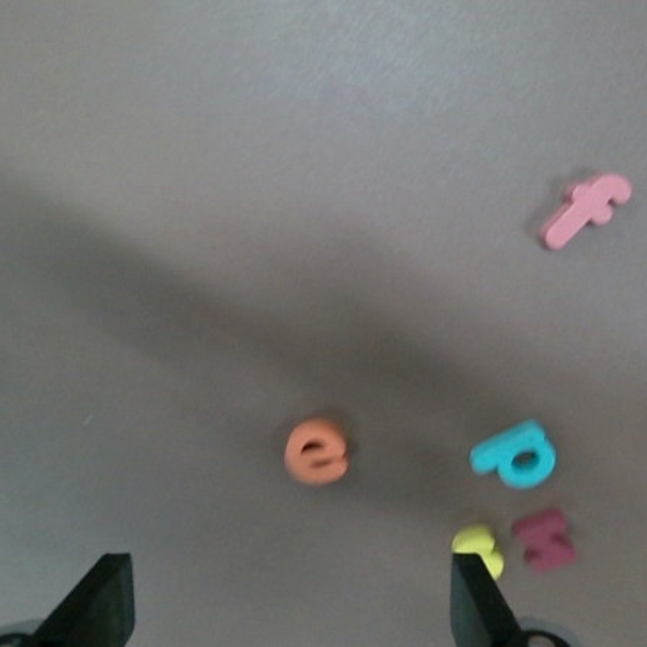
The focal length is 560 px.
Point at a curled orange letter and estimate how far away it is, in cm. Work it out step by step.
Pixel: (315, 450)
Opposite edges: (316, 418), (316, 483)
Apparent size = 483 - 418 = 65 px
True size: about 2.8 cm
Distance from the camera = focal length * true size / apparent size = 560 * 2.8 / 65 = 24.1 cm
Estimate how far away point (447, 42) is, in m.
0.188
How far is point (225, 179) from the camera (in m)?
0.205
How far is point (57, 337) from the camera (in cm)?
22.7
